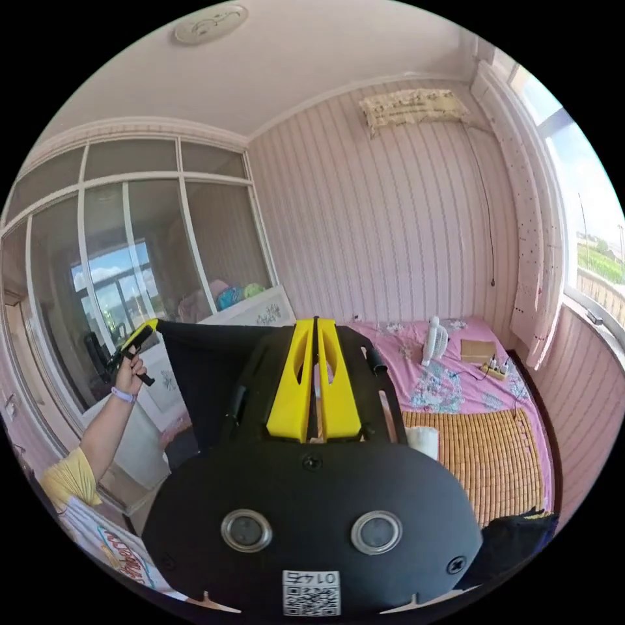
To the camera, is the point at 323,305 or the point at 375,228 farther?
the point at 323,305

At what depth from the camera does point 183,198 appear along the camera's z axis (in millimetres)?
1103

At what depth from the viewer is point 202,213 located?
1.34 meters

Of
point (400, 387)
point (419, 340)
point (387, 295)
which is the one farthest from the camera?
point (387, 295)

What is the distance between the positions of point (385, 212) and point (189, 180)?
1.75 metres

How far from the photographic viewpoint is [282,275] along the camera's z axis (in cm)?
205.9

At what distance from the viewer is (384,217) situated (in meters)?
1.33

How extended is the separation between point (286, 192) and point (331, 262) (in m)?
0.90

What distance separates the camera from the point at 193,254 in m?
1.29

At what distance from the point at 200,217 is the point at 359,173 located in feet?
4.80

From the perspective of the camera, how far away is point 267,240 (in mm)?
1960

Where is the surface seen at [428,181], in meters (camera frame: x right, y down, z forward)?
(0.912, -1.074, 1.023)

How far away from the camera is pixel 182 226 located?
3.870 ft

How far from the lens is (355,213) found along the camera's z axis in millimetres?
1424

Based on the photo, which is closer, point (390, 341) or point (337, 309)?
point (390, 341)

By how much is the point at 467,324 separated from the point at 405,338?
23.36 inches

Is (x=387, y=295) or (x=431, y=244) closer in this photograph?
(x=431, y=244)

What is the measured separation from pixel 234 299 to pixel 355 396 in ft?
5.81

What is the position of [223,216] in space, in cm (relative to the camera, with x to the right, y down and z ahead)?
(-89.8, -101.7, 153.1)

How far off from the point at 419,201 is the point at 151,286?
218.8 centimetres

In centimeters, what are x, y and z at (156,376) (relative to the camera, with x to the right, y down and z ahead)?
(-108.5, 40.3, 94.3)

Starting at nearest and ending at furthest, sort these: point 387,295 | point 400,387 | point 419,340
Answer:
point 400,387, point 419,340, point 387,295

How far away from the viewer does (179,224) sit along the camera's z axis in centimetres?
115.0
